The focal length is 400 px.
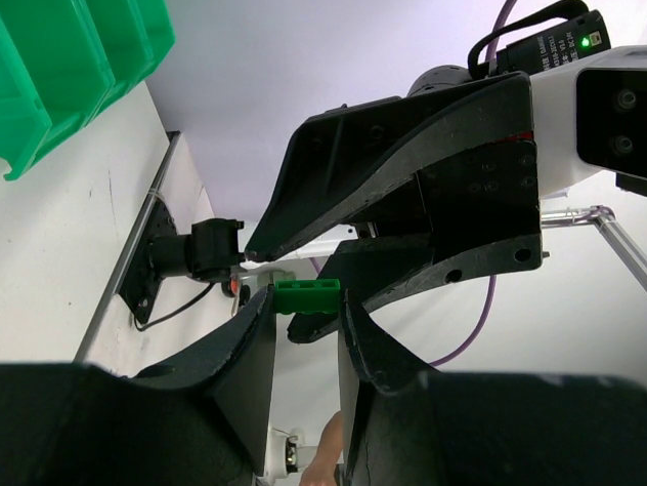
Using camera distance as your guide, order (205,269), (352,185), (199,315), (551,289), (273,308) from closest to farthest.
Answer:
(273,308)
(352,185)
(205,269)
(199,315)
(551,289)

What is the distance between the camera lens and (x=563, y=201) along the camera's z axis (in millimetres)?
968

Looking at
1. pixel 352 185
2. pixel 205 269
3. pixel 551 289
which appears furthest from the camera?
pixel 551 289

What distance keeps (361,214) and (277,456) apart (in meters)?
1.049

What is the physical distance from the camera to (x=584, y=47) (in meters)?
0.206

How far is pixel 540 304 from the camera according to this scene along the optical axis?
1.224 meters

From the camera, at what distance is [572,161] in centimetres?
17.9

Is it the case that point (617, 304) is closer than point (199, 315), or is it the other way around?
point (199, 315)

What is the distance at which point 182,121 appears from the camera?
750 millimetres

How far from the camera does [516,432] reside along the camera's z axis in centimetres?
3.0

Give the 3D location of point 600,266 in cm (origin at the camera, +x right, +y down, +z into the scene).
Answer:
(78.9, 6.6, 113.0)

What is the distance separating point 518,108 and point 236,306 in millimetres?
961

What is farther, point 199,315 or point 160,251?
point 199,315

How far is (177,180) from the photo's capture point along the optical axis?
0.741 metres

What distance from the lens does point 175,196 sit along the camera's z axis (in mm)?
721

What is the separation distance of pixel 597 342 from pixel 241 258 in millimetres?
1389

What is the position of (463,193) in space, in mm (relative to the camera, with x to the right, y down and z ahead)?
(65, -23, 187)

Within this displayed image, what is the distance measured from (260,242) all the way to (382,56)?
63.7cm

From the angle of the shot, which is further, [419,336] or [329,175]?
[419,336]

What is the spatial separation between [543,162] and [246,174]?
72.8 cm

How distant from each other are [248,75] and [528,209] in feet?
2.054

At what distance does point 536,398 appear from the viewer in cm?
3.2

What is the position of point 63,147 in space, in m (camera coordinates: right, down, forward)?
(-0.290, -0.107, 0.443)
